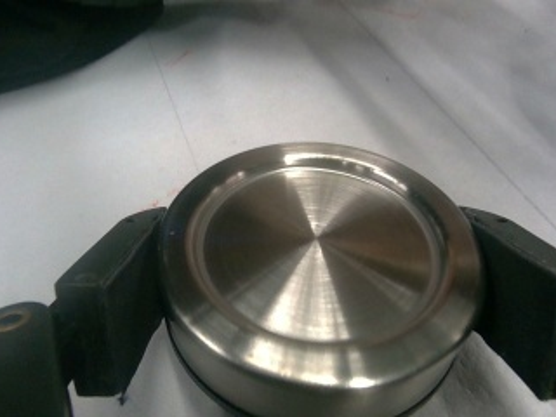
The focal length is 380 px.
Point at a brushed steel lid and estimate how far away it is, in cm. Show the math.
Position in the image: (324, 291)
Edges: (165, 267), (478, 267)
Span in the image = 478 - 165 = 313 px
Real span ~ 6.1 cm
Distance = focal length * real span / span in the image = 380 * 6.1 / 313 = 7.4 cm
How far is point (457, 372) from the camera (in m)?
0.093
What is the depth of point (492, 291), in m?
0.076
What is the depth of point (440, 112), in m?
0.140
